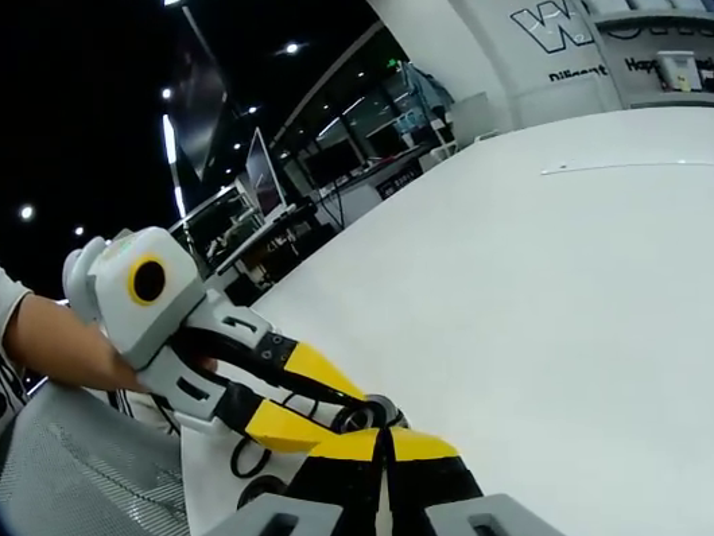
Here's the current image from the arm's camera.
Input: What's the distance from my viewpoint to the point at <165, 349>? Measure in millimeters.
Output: 146
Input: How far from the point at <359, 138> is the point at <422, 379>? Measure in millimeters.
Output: 4078
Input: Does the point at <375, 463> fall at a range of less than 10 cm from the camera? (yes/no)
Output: Yes.
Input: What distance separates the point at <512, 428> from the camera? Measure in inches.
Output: 3.8
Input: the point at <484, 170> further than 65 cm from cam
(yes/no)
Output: No.
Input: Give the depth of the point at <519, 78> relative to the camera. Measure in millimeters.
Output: 1539
